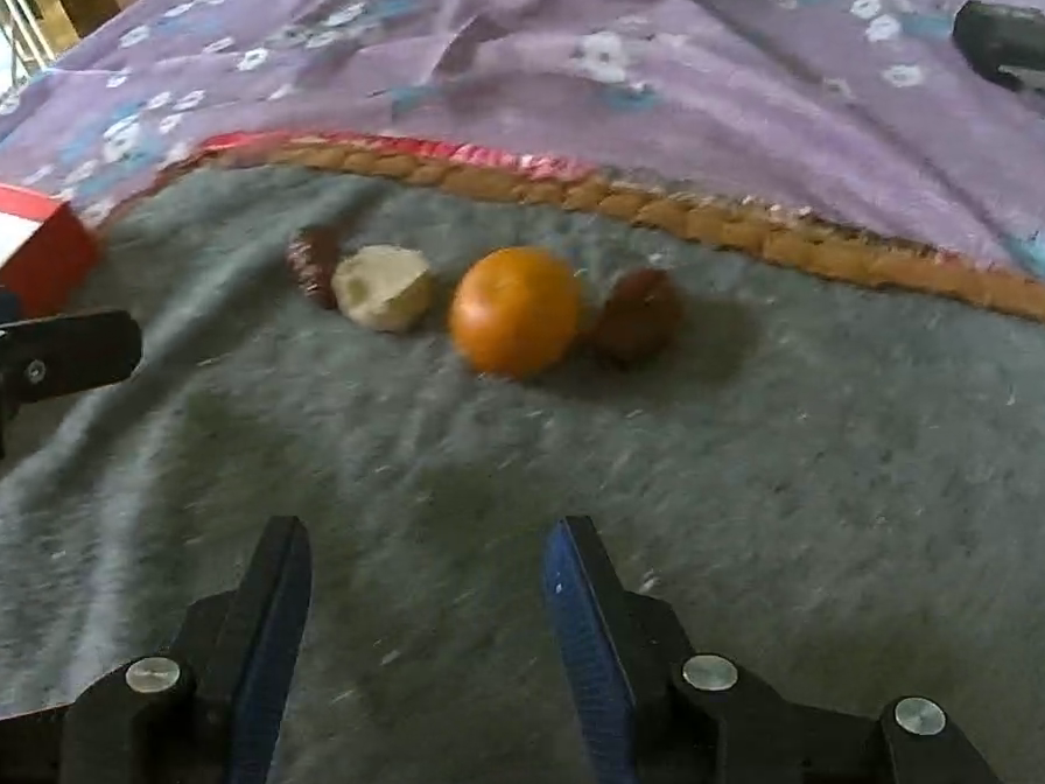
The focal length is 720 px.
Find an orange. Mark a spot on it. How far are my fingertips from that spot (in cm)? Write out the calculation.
Where the fingertips would meet: at (425, 554), depth ≈ 12.9 cm
Orange: at (517, 302), depth ≈ 17.7 cm
Forward = object depth - fingertip depth = 17.7 - 12.9 = 4.8 cm
Right of the fingertips ≈ 2.3 cm
Down from the fingertips ≈ -5.0 cm
Distance = √(forward² + right² + down²) = √(4.8² + 2.3² + (-5.0)²) = 7.3 cm
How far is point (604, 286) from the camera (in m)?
0.203
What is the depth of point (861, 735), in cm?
6.5
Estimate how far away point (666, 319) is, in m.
0.178
